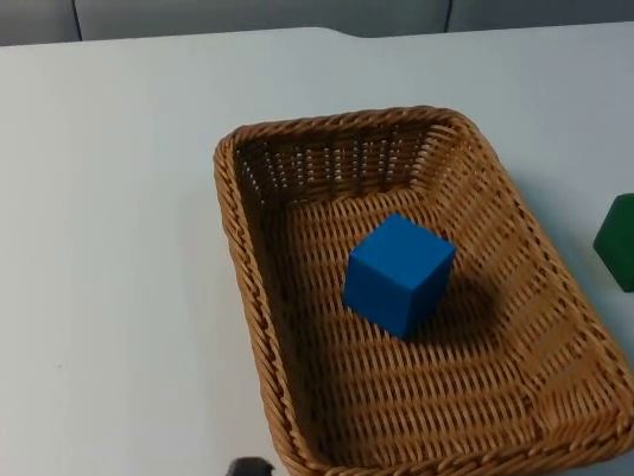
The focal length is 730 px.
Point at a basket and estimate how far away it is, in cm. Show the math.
Location: (511, 386)
Edge pixels: (248, 325), (565, 268)
Size in the image = √((565 - 248)² + (325 - 268)²) = 322 px
Physical size ≈ 19.7 cm
Distance from the camera = focal length × physical size / size in the image = 730 × 19.7 / 322 = 44.7 cm
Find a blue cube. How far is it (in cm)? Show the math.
Location: (400, 266)
Edge pixels: (369, 320), (424, 228)
Size in the image = √((424 - 369)² + (320 - 228)²) = 107 px
Physical size ≈ 7.0 cm
Distance from the camera = focal length × physical size / size in the image = 730 × 7.0 / 107 = 47.8 cm
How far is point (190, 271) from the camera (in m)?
0.54
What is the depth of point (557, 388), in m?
0.44
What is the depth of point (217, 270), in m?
0.54
